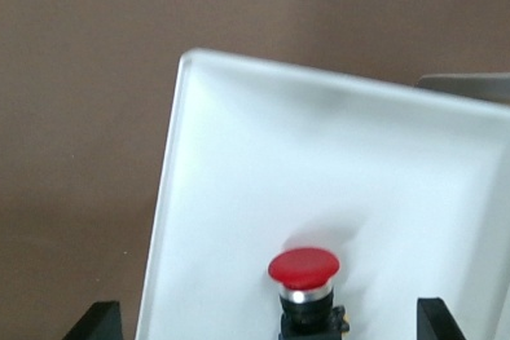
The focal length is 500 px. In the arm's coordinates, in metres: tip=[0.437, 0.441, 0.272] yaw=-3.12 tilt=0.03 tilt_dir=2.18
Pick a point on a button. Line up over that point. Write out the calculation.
Button: at (306, 313)
Where the gripper would land: (280, 150)
Offset right in the image ≈ 0.015 m
Offset up in the image ≈ -0.051 m
Image right, in the arm's axes = (cos(yaw), sin(yaw)) = (cos(-3.12), sin(-3.12)) = (-1.000, -0.022)
Image up, in the arm's axes = (-sin(yaw), cos(yaw)) = (0.022, -1.000)
Move = offset right * image right + offset up * image up = 0.015 * (-1.000, -0.022) + (-0.051) * (0.022, -1.000) = (-0.016, 0.051) m
Goal = tip + move = (0.437, 0.441) + (-0.016, 0.051) = (0.421, 0.492) m
Distance to move = sqrt((-0.016)^2 + 0.051^2) = 0.053 m
Already lined up (within 0.02 m)? 0.053 >= 0.02, so no
